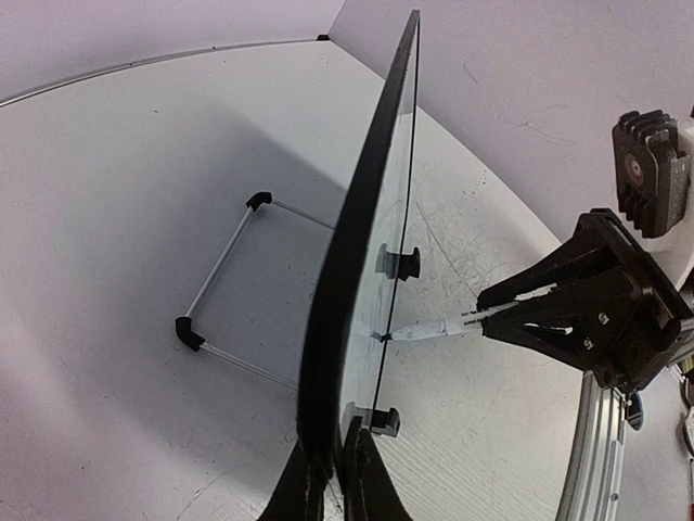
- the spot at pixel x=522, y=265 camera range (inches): 19.3
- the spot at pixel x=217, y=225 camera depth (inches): 11.8
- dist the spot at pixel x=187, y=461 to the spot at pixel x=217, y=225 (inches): 7.4
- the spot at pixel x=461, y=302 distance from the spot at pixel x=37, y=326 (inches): 15.2
